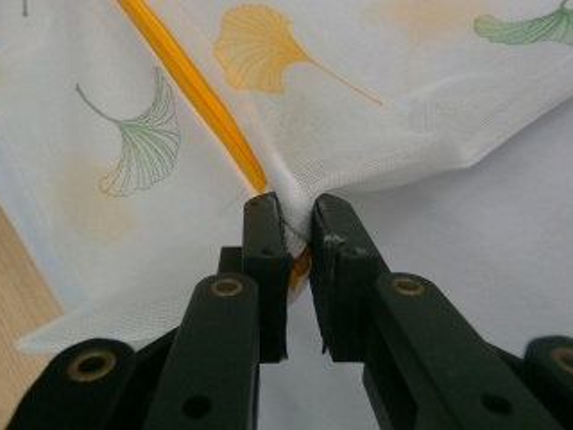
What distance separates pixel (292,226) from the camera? Roughly 10.6 centimetres.
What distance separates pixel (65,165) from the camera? Roughly 18.7 centimetres.
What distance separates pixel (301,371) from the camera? Roughly 14.5 centimetres.
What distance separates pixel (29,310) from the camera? Roughly 17.8 centimetres.
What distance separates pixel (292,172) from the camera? Roughly 11.6 centimetres.
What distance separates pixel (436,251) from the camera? Roughly 14.2 centimetres.
